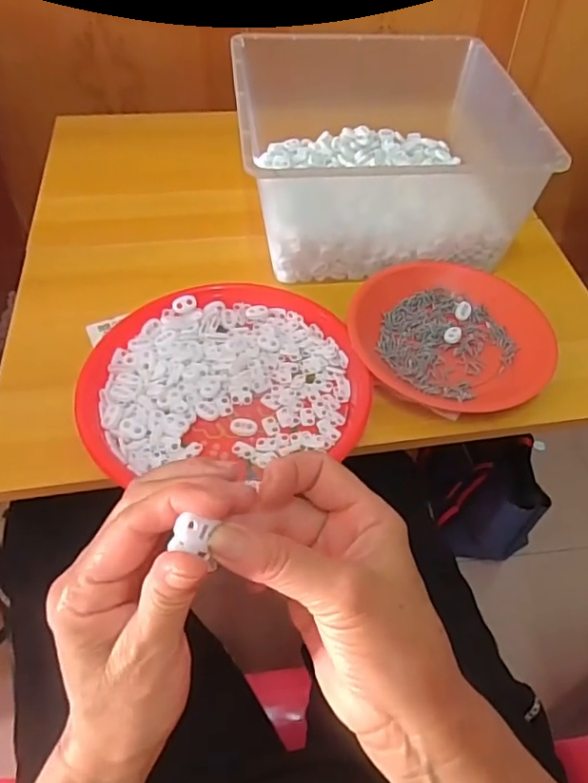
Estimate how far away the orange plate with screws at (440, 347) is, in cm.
55.9
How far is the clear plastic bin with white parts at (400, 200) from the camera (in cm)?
63.0
